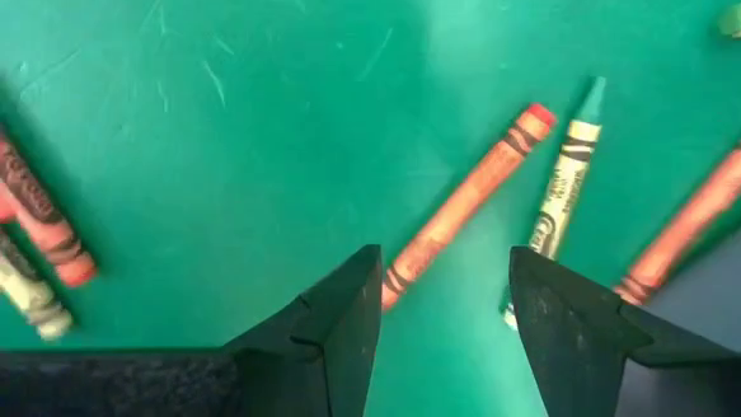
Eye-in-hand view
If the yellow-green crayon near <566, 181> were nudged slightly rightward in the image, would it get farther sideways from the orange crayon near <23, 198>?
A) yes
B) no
A)
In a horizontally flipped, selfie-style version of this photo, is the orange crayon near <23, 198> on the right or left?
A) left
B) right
B)
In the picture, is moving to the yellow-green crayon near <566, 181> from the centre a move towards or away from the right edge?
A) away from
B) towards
B)
